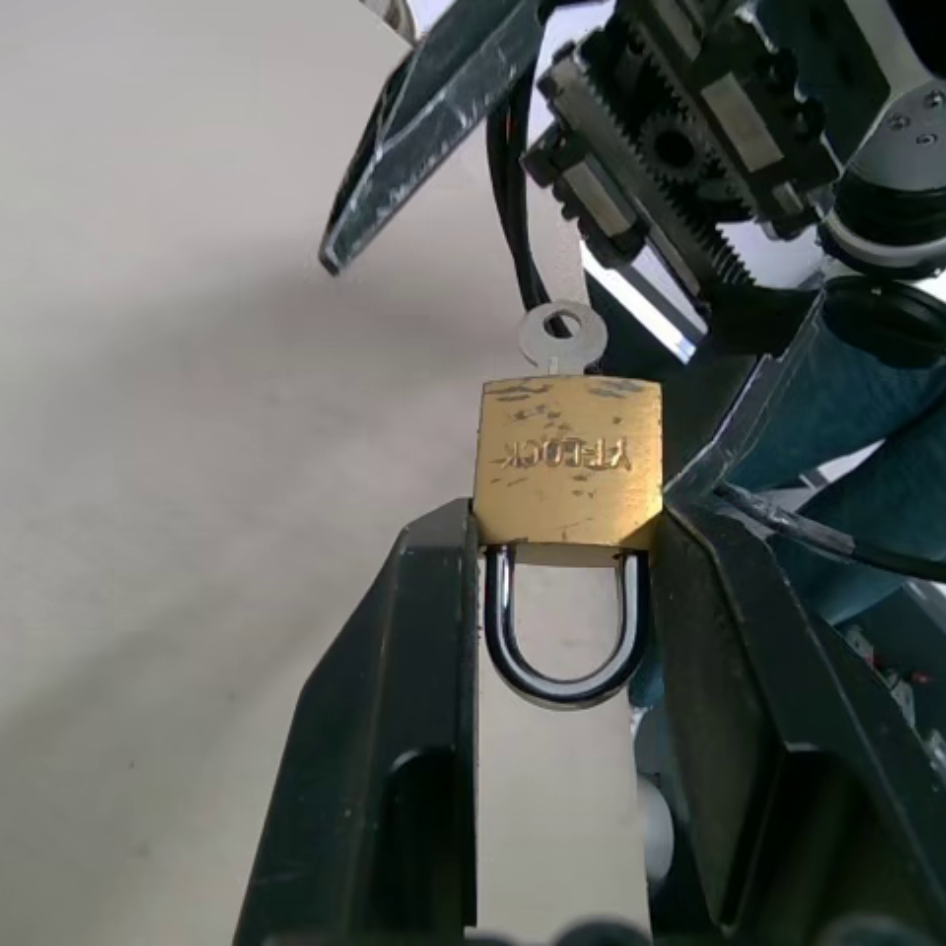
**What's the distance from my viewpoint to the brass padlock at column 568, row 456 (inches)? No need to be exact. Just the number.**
4

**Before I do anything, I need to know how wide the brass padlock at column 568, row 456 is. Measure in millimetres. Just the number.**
23

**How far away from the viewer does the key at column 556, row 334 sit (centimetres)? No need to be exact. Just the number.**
12

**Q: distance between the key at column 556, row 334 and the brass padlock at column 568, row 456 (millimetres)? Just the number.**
26

